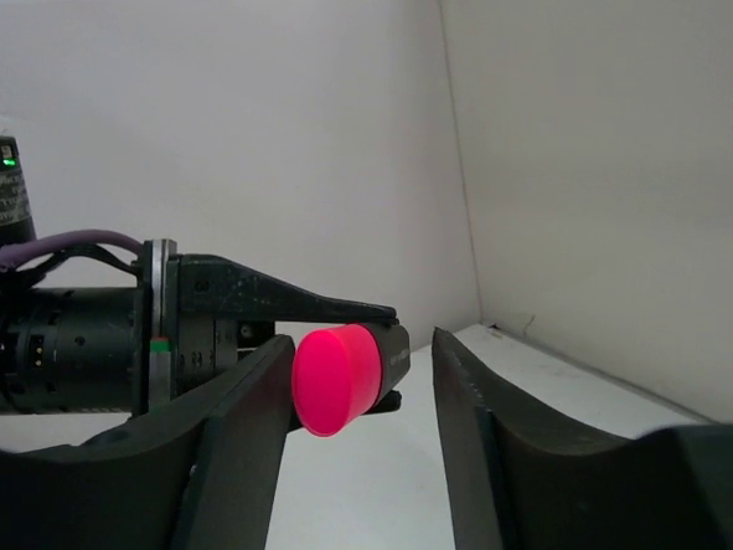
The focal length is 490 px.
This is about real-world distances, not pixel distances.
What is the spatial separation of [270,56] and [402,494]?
0.561 metres

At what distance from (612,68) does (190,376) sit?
56.2 centimetres

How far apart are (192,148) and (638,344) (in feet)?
2.033

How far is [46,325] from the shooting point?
0.657 ft

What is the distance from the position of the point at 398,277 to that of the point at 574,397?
1.061 feet

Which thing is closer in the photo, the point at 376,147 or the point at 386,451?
the point at 386,451

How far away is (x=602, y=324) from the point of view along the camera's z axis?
65.9 cm

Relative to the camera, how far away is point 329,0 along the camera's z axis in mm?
670

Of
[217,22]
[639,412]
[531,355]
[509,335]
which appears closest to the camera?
[639,412]

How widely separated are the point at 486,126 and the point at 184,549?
2.484ft

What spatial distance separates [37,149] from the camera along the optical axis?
0.546 metres

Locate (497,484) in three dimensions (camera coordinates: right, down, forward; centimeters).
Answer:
(1.8, 2.9, 6.6)

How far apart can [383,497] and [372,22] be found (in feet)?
2.064

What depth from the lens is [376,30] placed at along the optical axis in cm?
71.1

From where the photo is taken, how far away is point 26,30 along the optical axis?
52.6 centimetres

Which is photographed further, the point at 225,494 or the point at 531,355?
the point at 531,355

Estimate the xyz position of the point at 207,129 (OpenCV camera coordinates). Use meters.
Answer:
(-0.201, -0.184, 0.625)

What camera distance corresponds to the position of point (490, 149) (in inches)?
29.64

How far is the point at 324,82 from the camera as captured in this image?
68.7 cm

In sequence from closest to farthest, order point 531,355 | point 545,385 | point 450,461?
point 450,461, point 545,385, point 531,355

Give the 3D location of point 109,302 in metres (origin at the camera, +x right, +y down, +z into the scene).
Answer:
(-0.108, 0.011, 0.207)

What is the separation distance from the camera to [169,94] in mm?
598
